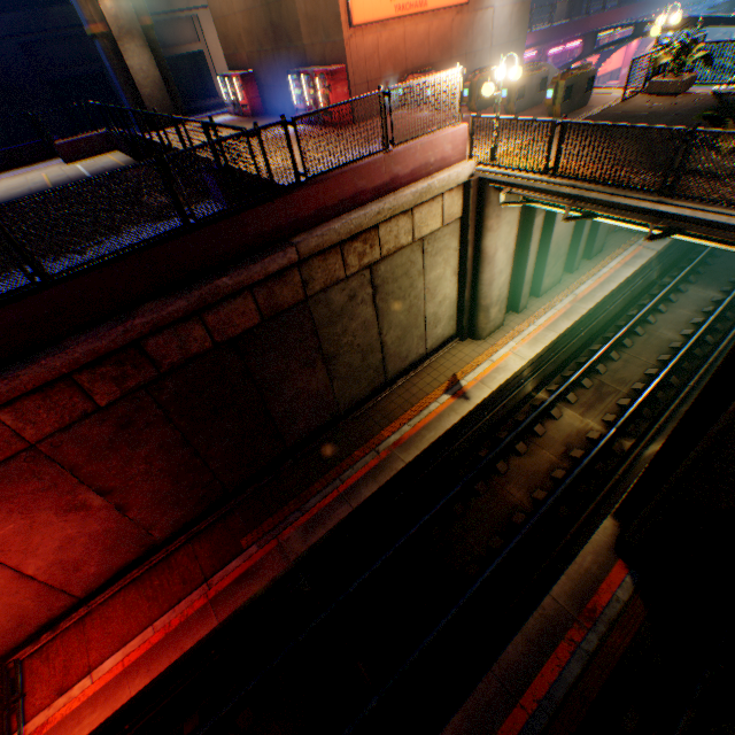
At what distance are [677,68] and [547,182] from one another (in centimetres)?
882

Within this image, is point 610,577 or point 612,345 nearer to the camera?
point 610,577

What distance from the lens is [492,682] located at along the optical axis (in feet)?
23.5

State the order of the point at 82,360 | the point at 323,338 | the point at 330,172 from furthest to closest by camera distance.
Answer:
the point at 323,338
the point at 330,172
the point at 82,360

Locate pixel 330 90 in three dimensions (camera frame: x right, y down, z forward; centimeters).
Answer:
(-154, -1141, 1512)

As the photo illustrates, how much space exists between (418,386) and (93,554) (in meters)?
10.0

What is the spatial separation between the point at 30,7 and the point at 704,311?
43656mm

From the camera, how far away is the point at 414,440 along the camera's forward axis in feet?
37.4

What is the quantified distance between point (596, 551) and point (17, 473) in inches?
478

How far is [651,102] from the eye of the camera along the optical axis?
40.5 feet

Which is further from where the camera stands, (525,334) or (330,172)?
(525,334)

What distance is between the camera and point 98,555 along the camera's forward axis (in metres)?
8.76

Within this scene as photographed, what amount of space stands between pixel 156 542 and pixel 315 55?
1953 cm

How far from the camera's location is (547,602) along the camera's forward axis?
798 cm

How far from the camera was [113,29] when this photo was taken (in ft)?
63.5

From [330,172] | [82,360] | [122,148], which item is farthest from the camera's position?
[122,148]

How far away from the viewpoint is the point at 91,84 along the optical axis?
29906mm

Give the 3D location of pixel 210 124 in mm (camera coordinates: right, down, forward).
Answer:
(-3429, -5313, 8039)

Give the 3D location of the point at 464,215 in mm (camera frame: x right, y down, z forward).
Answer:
(2932, -4597, 11102)

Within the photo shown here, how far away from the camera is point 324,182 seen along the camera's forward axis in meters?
8.06

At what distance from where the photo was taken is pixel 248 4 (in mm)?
17625

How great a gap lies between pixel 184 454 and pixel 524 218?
12.8 m

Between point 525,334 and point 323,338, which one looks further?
point 525,334
